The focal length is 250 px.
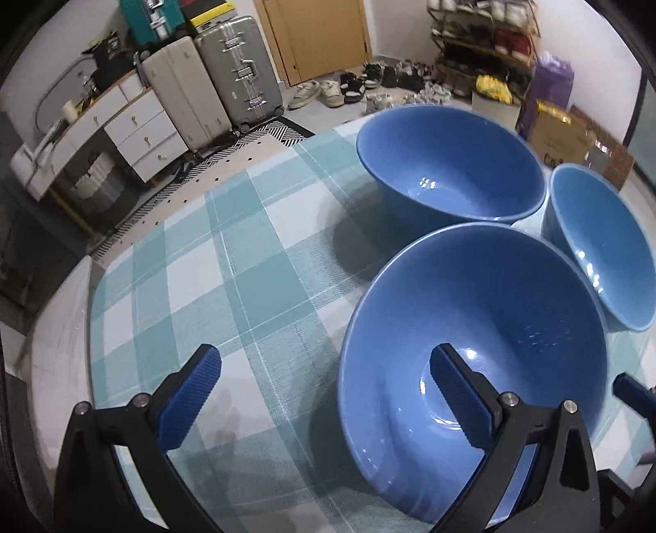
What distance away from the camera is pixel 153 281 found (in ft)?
0.89

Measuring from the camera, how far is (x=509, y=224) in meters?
0.13

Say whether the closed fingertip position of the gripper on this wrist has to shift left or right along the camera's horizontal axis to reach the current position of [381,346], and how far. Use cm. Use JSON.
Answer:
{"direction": "right", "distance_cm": 3.1}

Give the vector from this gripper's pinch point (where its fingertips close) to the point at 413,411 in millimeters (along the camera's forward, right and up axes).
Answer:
(7, 56, -53)

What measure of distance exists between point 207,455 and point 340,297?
194 mm

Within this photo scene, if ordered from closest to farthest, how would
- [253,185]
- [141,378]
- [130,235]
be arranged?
[141,378], [253,185], [130,235]

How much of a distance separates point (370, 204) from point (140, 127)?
1425 mm

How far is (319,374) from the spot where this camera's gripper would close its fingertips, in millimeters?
75

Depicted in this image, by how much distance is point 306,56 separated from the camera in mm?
1470

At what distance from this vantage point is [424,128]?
0.719 feet

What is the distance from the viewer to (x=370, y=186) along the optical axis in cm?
27.8

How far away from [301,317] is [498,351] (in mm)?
168

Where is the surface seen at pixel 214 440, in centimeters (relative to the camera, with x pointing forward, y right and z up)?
(17.1, -9.9, -14.8)

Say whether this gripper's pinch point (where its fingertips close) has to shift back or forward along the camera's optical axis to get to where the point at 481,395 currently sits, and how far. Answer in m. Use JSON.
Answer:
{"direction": "back", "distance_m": 0.063}

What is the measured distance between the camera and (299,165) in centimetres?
32.1

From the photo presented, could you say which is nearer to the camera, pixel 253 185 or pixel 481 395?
pixel 481 395

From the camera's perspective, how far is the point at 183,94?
3.033 feet

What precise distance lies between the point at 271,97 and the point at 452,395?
1628mm

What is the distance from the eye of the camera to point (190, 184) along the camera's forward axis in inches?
45.44

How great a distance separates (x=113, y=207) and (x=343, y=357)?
1688mm

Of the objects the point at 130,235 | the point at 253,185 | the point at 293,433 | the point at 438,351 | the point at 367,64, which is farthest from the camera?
the point at 367,64

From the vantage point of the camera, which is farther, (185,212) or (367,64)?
(367,64)

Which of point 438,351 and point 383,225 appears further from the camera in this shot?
point 383,225

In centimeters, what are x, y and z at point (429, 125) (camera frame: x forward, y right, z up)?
(21.7, 10.8, 15.6)

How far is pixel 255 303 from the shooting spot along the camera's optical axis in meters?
0.23

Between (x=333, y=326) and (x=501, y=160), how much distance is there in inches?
9.11

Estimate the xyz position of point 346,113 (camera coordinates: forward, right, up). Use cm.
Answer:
(122.2, 11.3, 90.1)
